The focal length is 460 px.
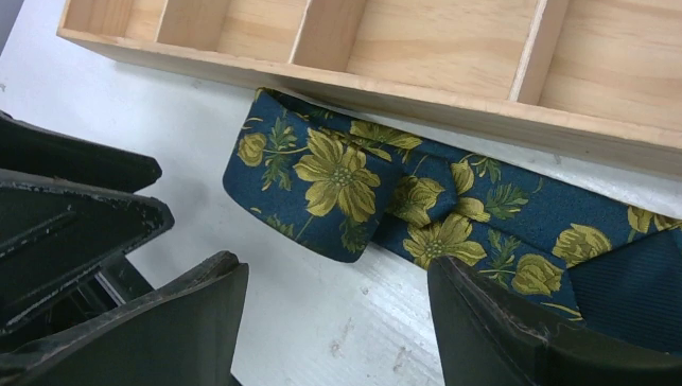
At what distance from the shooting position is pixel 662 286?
174mm

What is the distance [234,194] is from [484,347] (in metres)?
0.160

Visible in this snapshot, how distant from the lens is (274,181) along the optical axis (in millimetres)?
217

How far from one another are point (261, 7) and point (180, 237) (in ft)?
0.539

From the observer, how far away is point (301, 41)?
0.231m

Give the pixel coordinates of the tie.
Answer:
(376, 192)

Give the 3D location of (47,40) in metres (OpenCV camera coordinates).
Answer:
(-0.282, -0.146, 0.444)

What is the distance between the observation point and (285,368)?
0.263 metres

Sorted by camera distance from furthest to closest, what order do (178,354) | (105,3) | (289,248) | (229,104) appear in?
(105,3) → (229,104) → (289,248) → (178,354)

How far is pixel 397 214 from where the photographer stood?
230 millimetres

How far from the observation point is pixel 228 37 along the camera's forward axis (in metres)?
0.319

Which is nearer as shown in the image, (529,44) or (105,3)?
(529,44)

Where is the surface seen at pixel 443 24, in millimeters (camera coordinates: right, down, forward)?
(54, -88, 244)

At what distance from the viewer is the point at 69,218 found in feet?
0.574

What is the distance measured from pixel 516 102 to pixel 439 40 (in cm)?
8.4

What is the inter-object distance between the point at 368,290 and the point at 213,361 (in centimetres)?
14.1

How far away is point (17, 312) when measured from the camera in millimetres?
169

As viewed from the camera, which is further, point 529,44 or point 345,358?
point 345,358
